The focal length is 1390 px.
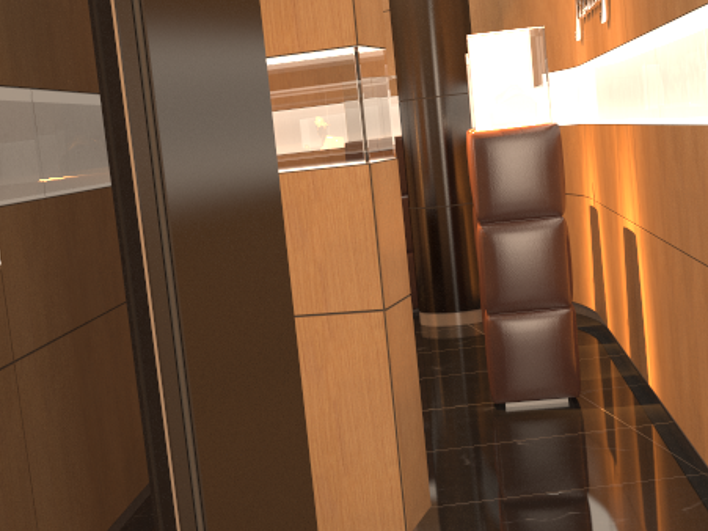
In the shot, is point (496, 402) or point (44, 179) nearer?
point (44, 179)

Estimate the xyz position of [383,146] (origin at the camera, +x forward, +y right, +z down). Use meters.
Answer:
(5.09, 0.11, -0.43)

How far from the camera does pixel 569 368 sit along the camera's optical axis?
7.51 m

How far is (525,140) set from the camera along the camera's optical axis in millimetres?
7407

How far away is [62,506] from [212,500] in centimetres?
45

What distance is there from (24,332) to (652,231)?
5.88 metres

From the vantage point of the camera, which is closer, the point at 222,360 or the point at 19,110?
the point at 19,110

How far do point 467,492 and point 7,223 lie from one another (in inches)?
198

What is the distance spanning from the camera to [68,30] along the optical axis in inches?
50.3

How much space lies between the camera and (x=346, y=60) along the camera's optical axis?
16.0 ft

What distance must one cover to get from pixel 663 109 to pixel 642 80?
62 cm

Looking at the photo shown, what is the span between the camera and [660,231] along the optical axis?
21.1 feet

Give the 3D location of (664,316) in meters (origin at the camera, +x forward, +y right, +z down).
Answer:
(6.50, 1.43, 0.24)

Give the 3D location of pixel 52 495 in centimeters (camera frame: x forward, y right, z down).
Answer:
(109, -24, 18)

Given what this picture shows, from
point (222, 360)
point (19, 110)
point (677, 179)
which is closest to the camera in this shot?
point (19, 110)

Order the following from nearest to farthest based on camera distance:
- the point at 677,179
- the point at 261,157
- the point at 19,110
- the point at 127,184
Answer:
the point at 19,110, the point at 127,184, the point at 261,157, the point at 677,179

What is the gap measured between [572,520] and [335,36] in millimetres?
2051

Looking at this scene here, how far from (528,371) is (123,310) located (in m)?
6.28

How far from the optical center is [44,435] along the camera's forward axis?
3.56ft

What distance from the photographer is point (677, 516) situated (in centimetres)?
530

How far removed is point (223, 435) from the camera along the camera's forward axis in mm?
1594

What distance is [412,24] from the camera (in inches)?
425

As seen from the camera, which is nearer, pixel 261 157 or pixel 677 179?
pixel 261 157
